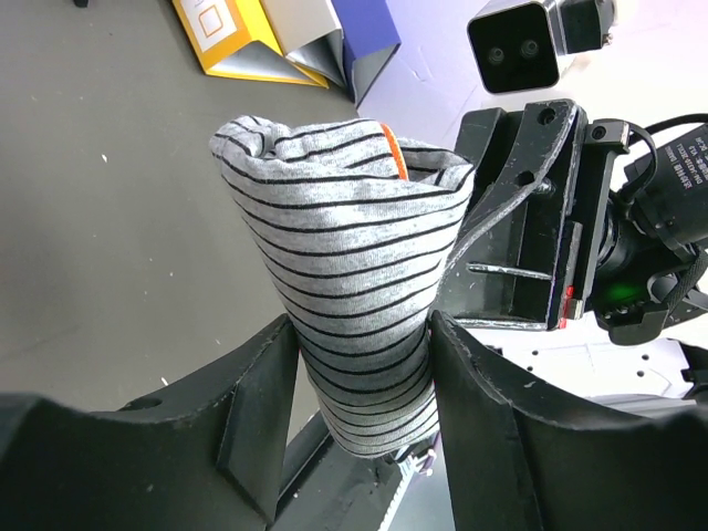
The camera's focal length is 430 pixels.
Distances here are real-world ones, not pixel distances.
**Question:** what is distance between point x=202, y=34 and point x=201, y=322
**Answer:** Roughly 30.7 cm.

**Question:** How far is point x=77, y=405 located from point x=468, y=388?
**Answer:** Roughly 28.6 cm.

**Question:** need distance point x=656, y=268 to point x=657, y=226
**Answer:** Roughly 5.0 cm.

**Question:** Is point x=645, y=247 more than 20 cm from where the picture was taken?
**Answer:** Yes.

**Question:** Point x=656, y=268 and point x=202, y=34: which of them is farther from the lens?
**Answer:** Point x=202, y=34.

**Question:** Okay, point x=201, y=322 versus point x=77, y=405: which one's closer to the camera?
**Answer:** Point x=77, y=405.

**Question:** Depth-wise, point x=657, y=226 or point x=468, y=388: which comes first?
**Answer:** Point x=468, y=388.

